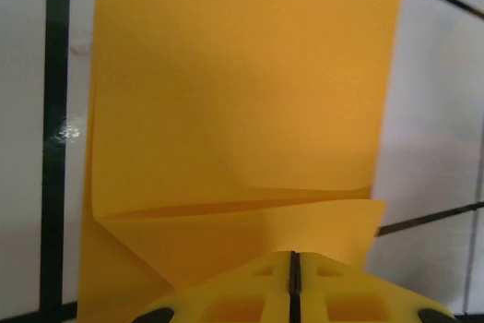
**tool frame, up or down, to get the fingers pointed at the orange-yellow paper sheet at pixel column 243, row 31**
Go up.

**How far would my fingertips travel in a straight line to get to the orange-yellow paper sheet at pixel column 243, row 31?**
Distance from the fingertips to the orange-yellow paper sheet at pixel column 243, row 31: 6.4 cm.

